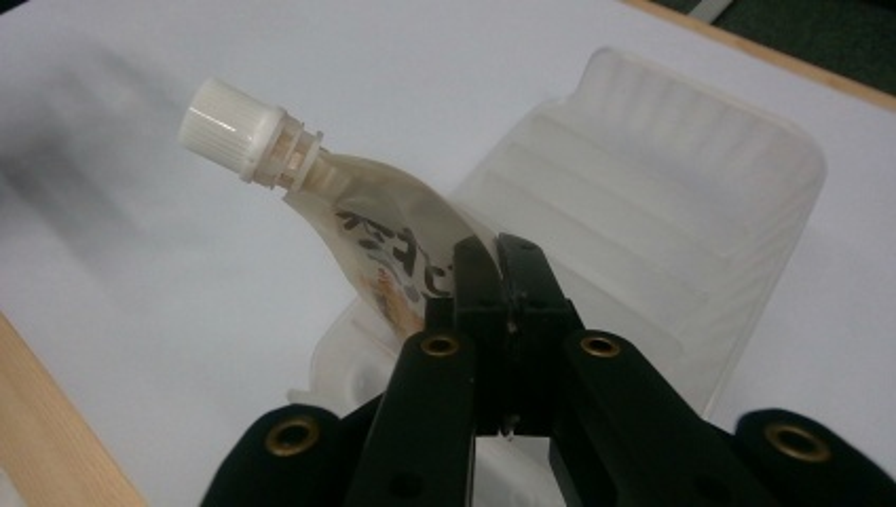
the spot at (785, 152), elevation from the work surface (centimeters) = 8.1
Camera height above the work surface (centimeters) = 26.1
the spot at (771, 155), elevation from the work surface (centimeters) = 7.7
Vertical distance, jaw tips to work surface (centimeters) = 15.8
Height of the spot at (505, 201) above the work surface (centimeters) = 5.8
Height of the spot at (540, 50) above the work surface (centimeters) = 0.0
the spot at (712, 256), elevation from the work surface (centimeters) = 5.2
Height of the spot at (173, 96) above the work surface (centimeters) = 0.0
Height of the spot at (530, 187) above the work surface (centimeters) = 6.0
